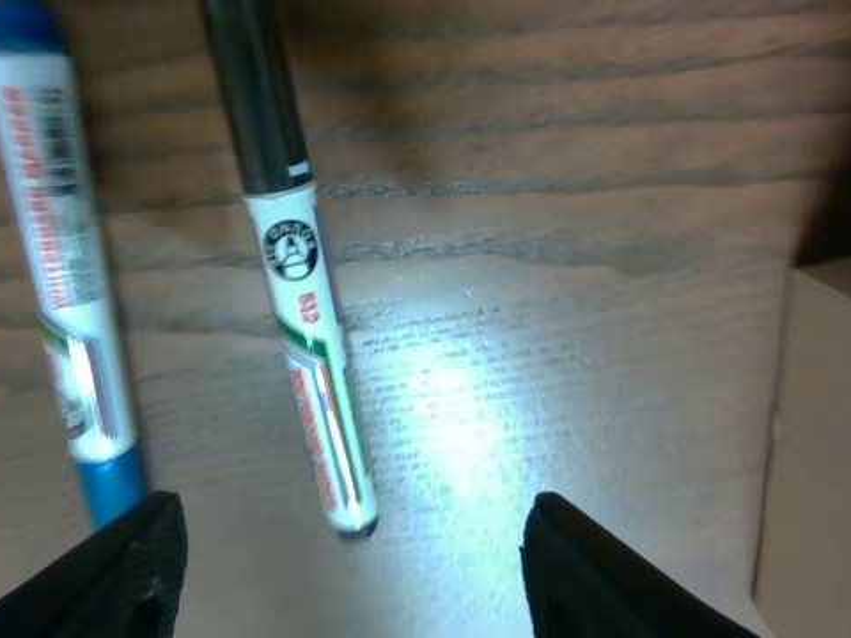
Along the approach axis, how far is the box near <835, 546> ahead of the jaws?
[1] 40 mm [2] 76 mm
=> 1
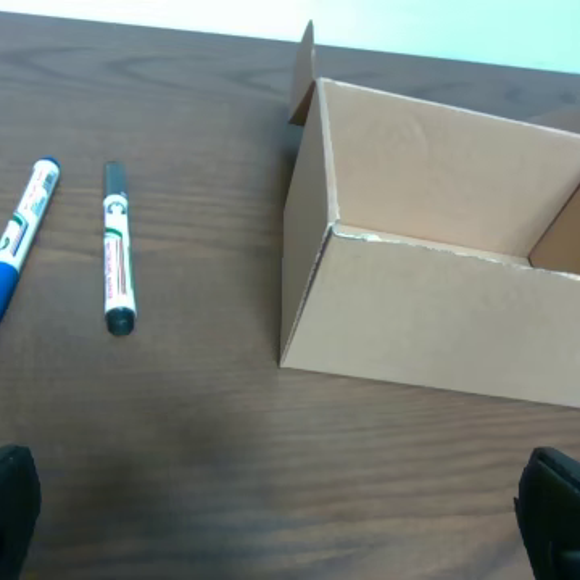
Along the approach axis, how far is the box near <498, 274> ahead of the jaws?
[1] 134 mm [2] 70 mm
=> 1
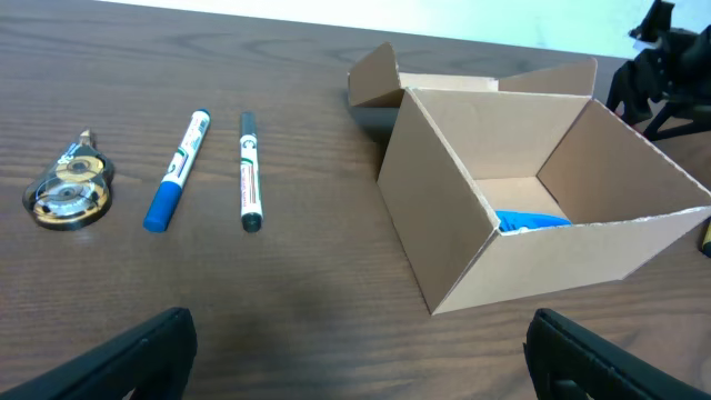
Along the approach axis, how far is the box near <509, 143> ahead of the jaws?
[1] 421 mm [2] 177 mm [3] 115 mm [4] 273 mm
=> 4
